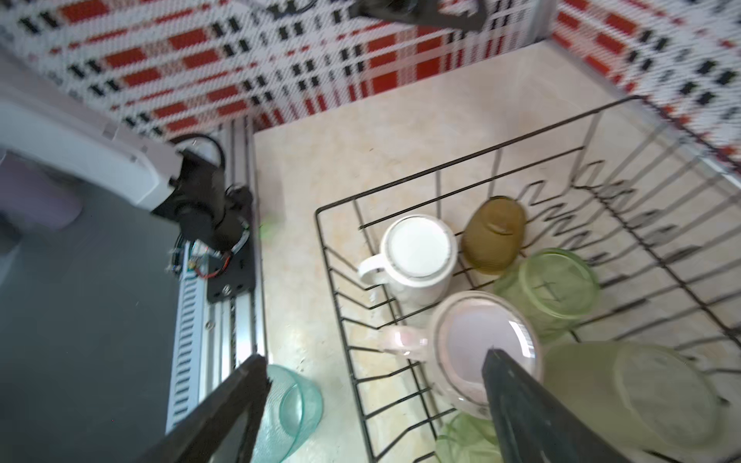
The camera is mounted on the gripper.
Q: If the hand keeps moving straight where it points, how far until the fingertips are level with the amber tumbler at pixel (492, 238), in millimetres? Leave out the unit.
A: 187
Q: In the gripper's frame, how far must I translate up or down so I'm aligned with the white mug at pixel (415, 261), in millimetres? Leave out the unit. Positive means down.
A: 67
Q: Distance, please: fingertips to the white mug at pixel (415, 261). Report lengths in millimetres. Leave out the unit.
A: 187
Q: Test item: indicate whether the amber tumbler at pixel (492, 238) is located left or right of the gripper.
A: right
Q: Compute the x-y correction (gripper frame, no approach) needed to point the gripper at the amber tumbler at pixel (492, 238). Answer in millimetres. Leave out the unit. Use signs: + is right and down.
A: [132, 53]
